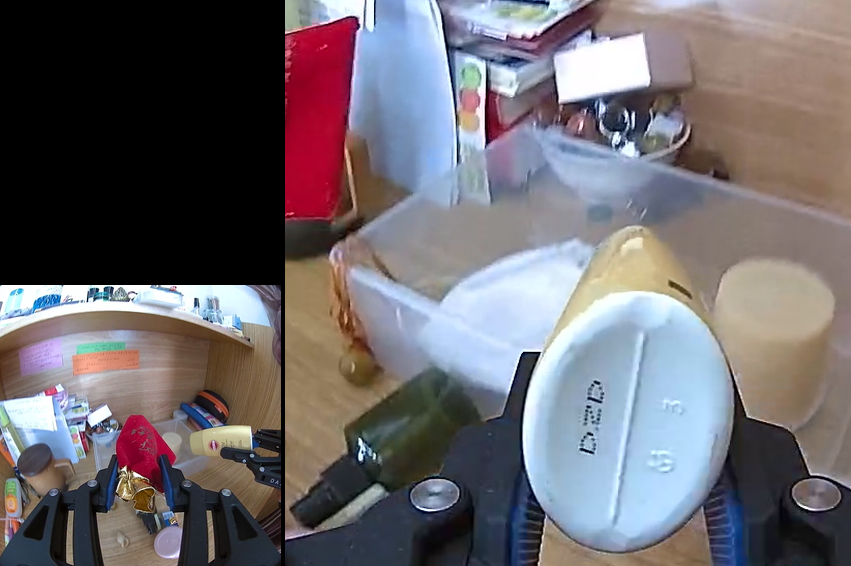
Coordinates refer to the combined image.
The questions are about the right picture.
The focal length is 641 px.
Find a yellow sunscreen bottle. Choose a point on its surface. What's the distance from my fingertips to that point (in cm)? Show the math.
Where the fingertips would meet: at (621, 392), depth ≈ 12.9 cm
Yellow sunscreen bottle: at (628, 420), depth ≈ 8.0 cm
Ahead = object depth - fingertip depth = 8.0 - 12.9 = -4.9 cm
Right of the fingertips ≈ 0.0 cm
Down from the fingertips ≈ -1.0 cm
Total distance = √(ahead² + right² + down²) = √((-4.9)² + 0.0² + (-1.0)²) = 5.0 cm
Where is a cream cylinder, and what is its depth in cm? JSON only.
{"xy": [778, 337], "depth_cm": 25.7}
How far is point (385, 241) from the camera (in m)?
0.314
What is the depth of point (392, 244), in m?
0.319
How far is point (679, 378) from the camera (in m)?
0.081
